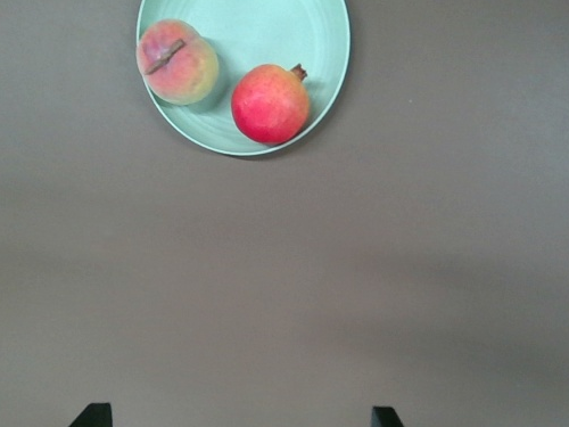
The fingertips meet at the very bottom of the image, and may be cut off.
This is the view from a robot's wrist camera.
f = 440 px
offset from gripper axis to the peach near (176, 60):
left by 8.4 cm / up by 22.0 cm
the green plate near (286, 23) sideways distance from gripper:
right by 2.6 cm
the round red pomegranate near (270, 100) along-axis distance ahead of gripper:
29.6 cm
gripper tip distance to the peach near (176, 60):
38.1 cm
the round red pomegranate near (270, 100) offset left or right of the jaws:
right by 0.9 cm
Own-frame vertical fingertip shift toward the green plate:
up
